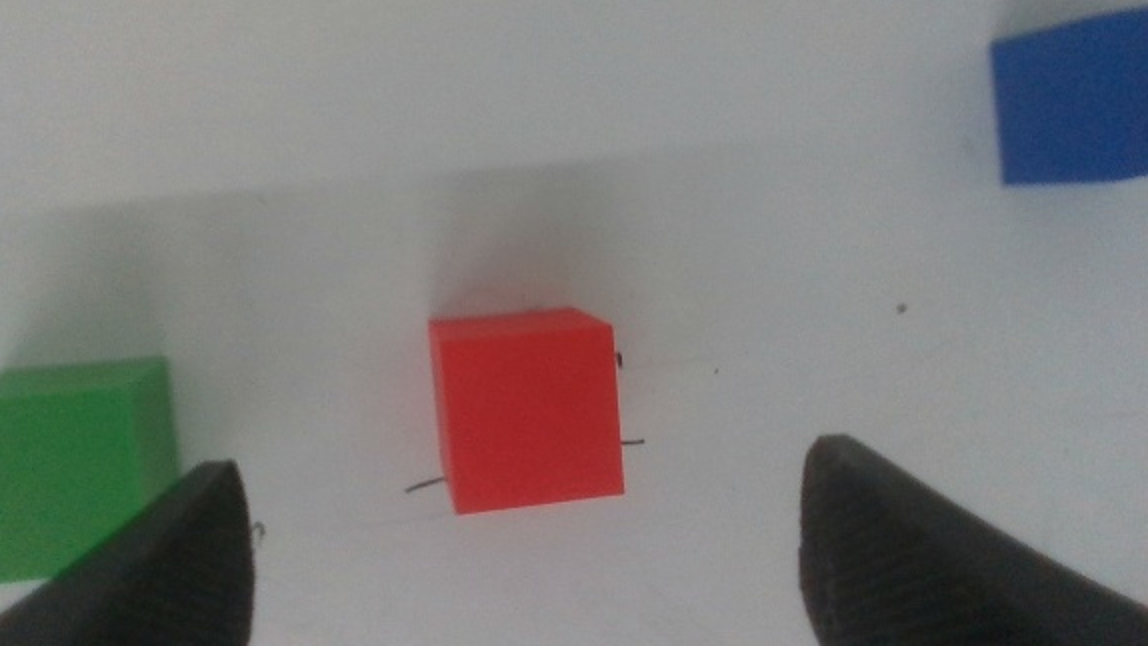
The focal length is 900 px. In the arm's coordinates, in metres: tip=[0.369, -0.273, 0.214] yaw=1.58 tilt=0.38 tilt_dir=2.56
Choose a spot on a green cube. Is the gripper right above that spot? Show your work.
Green cube: pixel (55, 467)
Spot straight below the gripper: (404, 358)
Error right in the picture ≈ -0.093 m
Error up in the picture ≈ -0.017 m
Picture right, in the arm's axes = (cos(yaw), sin(yaw)) = (cos(1.58), sin(1.58)) = (-0.009, 1.000)
Picture up, in the arm's axes = (-sin(yaw), cos(yaw)) = (-1.000, -0.009)
Move = error right * picture right + error up * picture up = -0.093 * (-0.009, 1.000) + (-0.017) * (-1.000, -0.009) = (0.018, -0.093) m
Goal = tip + move = (0.369, -0.273) + (0.018, -0.093) = (0.387, -0.366) m
Length of the move = sqrt(0.018^2 + (-0.093)^2) = 0.095 m
Lined up (within 0.02 m)? 0.095 >= 0.02, so no
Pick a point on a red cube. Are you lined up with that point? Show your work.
Red cube: pixel (527, 407)
Spot straight below the gripper: (404, 358)
Error right in the picture ≈ 0.026 m
Error up in the picture ≈ -0.007 m
Picture right, in the arm's axes = (cos(yaw), sin(yaw)) = (cos(1.58), sin(1.58)) = (-0.009, 1.000)
Picture up, in the arm's axes = (-sin(yaw), cos(yaw)) = (-1.000, -0.009)
Move = error right * picture right + error up * picture up = 0.026 * (-0.009, 1.000) + (-0.007) * (-1.000, -0.009) = (0.007, 0.026) m
Goal = tip + move = (0.369, -0.273) + (0.007, 0.026) = (0.376, -0.247) m
Length of the move = sqrt(0.007^2 + 0.026^2) = 0.027 m
Lined up (within 0.02 m)? 0.027 >= 0.02, so no
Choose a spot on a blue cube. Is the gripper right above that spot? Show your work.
Blue cube: pixel (1069, 95)
Spot straight below the gripper: (404, 358)
Error right in the picture ≈ 0.216 m
Error up in the picture ≈ 0.079 m
Picture right, in the arm's axes = (cos(yaw), sin(yaw)) = (cos(1.58), sin(1.58)) = (-0.009, 1.000)
Picture up, in the arm's axes = (-sin(yaw), cos(yaw)) = (-1.000, -0.009)
Move = error right * picture right + error up * picture up = 0.216 * (-0.009, 1.000) + 0.079 * (-1.000, -0.009) = (-0.081, 0.215) m
Goal = tip + move = (0.369, -0.273) + (-0.081, 0.215) = (0.288, -0.058) m
Length of the move = sqrt((-0.081)^2 + 0.215^2) = 0.230 m
Lined up (within 0.02 m)? 0.230 >= 0.02, so no
